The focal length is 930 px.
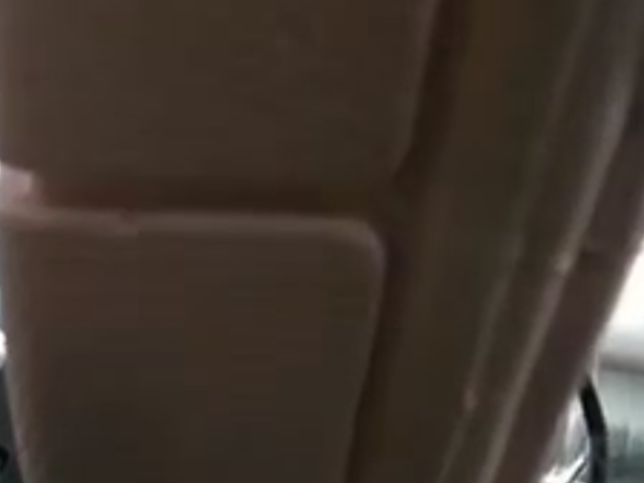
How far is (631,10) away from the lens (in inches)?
2.35

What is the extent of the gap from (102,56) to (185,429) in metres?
0.028

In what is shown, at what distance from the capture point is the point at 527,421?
0.232 feet

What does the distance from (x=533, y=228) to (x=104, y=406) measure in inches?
1.24

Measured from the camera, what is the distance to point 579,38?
0.060 m

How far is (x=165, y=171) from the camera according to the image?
60 millimetres

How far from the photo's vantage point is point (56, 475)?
6.8cm

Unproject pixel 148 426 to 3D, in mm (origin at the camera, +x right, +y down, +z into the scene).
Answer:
(-13, 14, 67)

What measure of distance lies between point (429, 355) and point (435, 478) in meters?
0.010

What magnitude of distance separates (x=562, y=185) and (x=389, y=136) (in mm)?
11

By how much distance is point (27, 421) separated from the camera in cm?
6.6

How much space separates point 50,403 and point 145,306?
0.011 meters

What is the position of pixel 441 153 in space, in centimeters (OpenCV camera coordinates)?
(0.7, -0.6, 6.1)

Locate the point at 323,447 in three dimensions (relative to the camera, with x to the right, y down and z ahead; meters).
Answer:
(0.000, 0.015, 0.069)

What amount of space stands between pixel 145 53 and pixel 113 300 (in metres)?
0.017

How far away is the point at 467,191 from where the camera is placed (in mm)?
62

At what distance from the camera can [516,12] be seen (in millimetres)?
59

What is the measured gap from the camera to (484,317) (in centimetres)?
6.6
